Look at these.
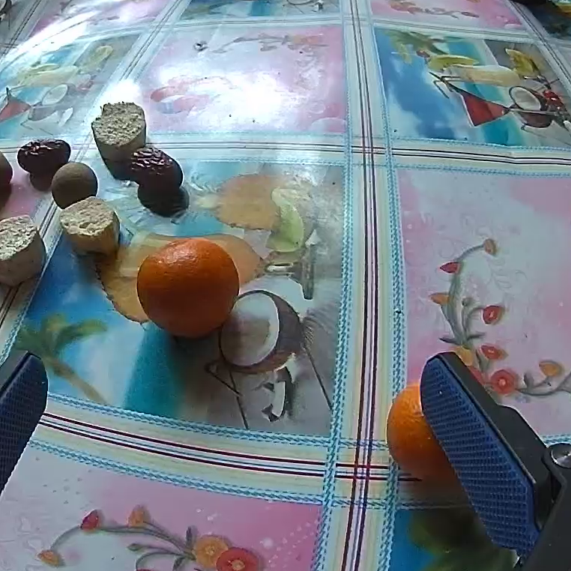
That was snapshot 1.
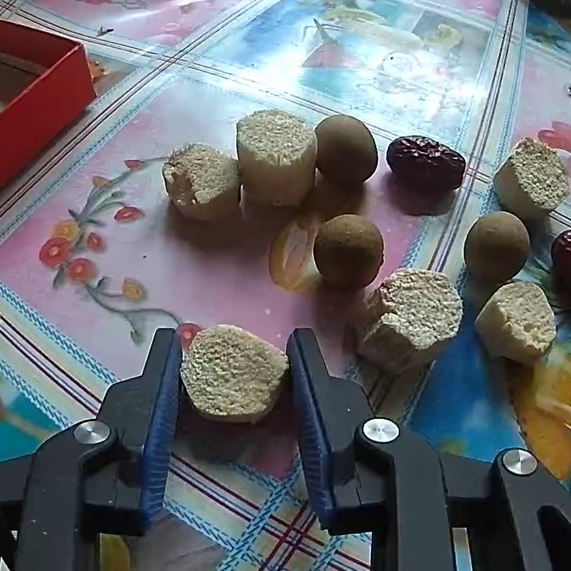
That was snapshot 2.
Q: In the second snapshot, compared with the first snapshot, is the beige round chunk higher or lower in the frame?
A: lower
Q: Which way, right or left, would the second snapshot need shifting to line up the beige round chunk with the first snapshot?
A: left
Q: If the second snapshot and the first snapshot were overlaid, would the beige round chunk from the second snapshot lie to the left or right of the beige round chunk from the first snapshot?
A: right
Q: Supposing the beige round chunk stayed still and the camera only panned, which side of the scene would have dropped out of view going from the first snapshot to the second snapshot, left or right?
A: right
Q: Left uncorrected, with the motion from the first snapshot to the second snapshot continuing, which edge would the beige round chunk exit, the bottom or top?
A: bottom
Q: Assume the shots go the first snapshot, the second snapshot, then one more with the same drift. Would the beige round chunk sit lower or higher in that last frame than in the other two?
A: lower
